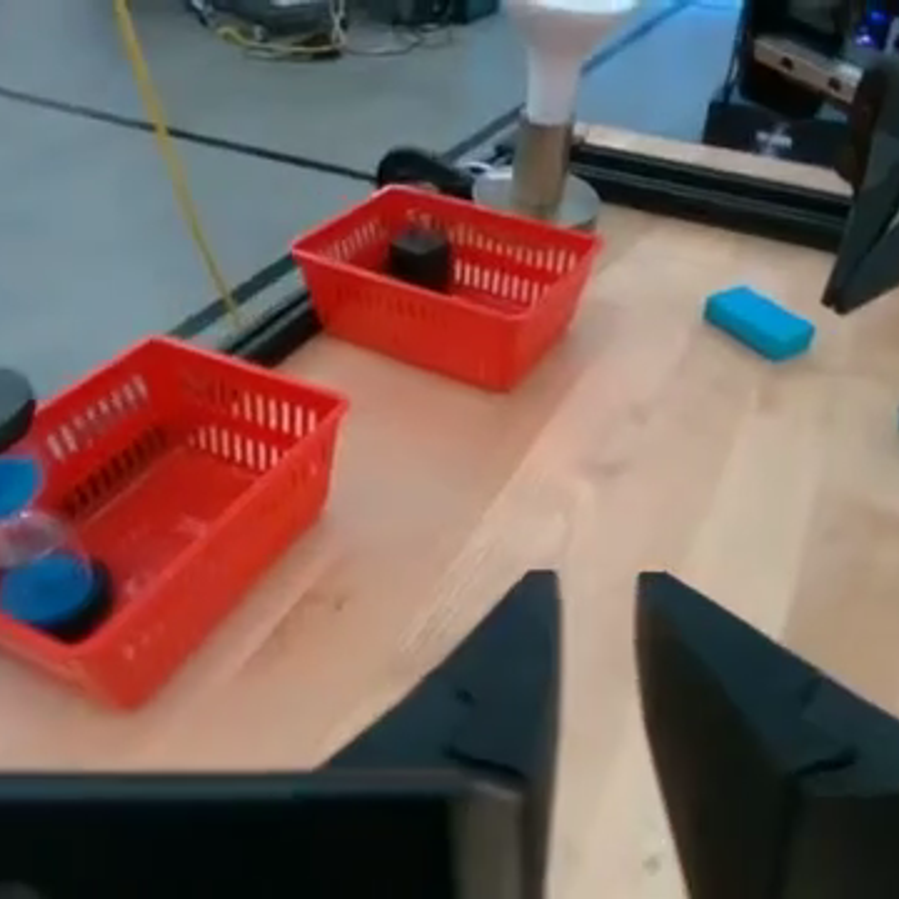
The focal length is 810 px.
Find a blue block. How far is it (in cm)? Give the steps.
Position in the image: (757, 323)
Endpoints: (713, 298), (805, 349)
Size in pixels = √((805 − 713)² + (349 − 298)²) = 105 px
True size ≈ 6.5 cm
Distance from the camera = focal length × true size / size in pixels = 810 × 6.5 / 105 = 50.1 cm
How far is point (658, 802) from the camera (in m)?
0.273
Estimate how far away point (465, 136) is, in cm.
311.3
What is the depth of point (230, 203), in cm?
257.4
